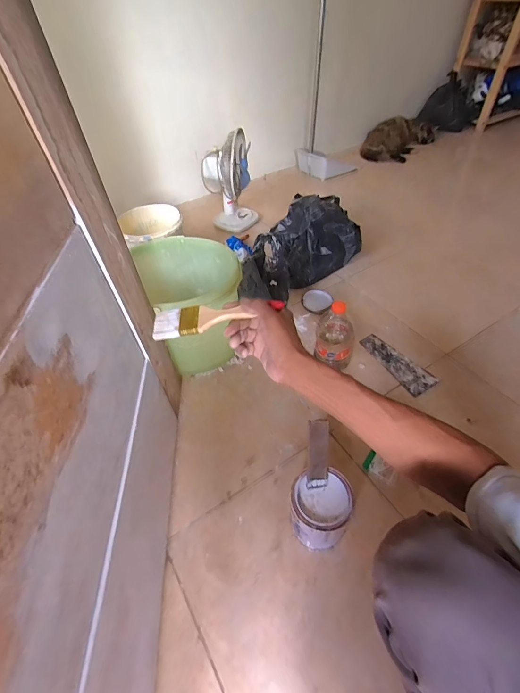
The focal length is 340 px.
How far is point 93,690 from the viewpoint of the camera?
1.163ft

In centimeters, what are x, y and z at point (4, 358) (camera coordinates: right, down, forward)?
(-21.2, 1.0, 28.4)

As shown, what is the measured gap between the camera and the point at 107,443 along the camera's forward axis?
17.39 inches

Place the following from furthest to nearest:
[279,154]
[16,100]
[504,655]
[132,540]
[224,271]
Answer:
[279,154] > [224,271] > [132,540] > [16,100] > [504,655]

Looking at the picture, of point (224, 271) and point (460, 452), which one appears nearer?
point (460, 452)

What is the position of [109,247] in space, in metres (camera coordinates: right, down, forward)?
(-0.223, -0.147, 0.507)

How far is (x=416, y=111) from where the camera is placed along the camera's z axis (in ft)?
7.211

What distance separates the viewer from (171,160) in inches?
63.73

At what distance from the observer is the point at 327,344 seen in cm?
83.9

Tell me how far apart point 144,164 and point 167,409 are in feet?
4.576

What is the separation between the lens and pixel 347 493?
57.3 centimetres

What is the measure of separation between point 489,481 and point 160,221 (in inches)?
45.81

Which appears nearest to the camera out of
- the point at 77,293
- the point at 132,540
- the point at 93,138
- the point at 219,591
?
the point at 77,293

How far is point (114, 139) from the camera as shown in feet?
5.078

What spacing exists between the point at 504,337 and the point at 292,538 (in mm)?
752

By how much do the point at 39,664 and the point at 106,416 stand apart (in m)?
0.238

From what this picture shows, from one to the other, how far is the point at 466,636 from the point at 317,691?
0.428 meters

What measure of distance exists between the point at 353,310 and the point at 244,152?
0.791 meters

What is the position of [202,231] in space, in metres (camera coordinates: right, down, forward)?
(-0.249, -0.494, 1.470)

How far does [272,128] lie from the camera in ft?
5.606

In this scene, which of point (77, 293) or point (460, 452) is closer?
point (460, 452)

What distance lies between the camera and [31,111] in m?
0.347

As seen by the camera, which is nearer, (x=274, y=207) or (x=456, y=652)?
(x=456, y=652)
